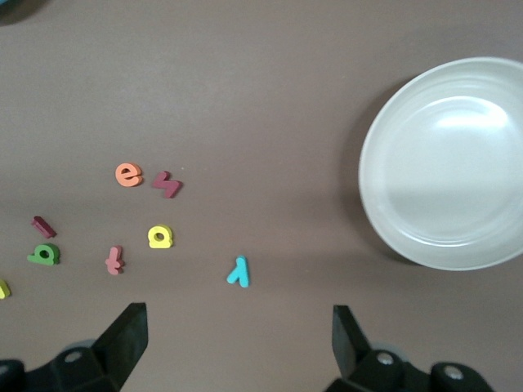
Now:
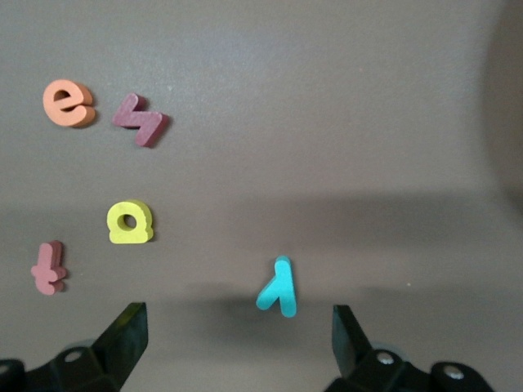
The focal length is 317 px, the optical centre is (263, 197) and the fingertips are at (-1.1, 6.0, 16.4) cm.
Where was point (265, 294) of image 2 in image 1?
[231, 275]
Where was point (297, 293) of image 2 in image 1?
[249, 275]
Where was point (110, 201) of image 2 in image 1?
[149, 225]
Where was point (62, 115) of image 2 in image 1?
[125, 181]
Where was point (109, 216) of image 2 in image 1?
[149, 233]
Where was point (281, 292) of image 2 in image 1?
[240, 275]
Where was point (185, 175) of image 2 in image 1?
[190, 212]
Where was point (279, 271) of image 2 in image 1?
[238, 263]
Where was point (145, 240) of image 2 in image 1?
[168, 246]
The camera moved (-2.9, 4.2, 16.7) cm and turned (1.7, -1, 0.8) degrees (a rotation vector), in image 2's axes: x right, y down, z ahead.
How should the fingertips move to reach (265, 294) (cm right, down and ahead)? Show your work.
Same point in image 1: (231, 275)
Lens distortion: small
With the camera's turn undone = (231, 275) rotated by (-1.7, 1, -0.8) degrees = (238, 285)
Disparity in x = 238 - 265 = -27 px
Pixels from centre = 238 - 263 = -25 px
Depth = (focal length * move right - pixels from centre * move ahead) / disparity = (317 * (-2.9) - (-25) * 16.7) / (-27) = (-919.3 - (-417.5)) / (-27) = -501.8 / (-27) = 18.6 cm
Right of the camera = (x - centre x) * depth / focal length = (265 - 263) * 18.6 / 317 = 0.1 cm
Down from the camera = (y - centre y) * depth / focal length = (294 - 197) * 18.6 / 317 = 5.7 cm
Offset = (right, down, depth) - fingertips = (0.1, 5.7, 18.6) - (-1.1, 6.0, 16.4) = (1.2, -0.3, 2.2) cm
Between the fingers? no
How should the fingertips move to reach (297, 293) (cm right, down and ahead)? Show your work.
Same point in image 1: (249, 275)
Lens distortion: small
With the camera's turn undone = (249, 275) rotated by (-1.7, 1, -0.8) degrees = (256, 285)
Disparity in x = 256 - 297 = -41 px
Pixels from centre = 256 - 263 = -7 px
Depth = (focal length * move right - pixels from centre * move ahead) / disparity = (317 * (-2.9) - (-7) * 16.7) / (-41) = (-919.3 - (-116.9)) / (-41) = -802.4 / (-41) = 19.6 cm
Right of the camera = (x - centre x) * depth / focal length = (297 - 263) * 19.6 / 317 = 2.1 cm
Down from the camera = (y - centre y) * depth / focal length = (293 - 197) * 19.6 / 317 = 5.9 cm
Offset = (right, down, depth) - fingertips = (2.1, 5.9, 19.6) - (-1.1, 6.0, 16.4) = (3.2, -0.1, 3.2) cm
Between the fingers? no
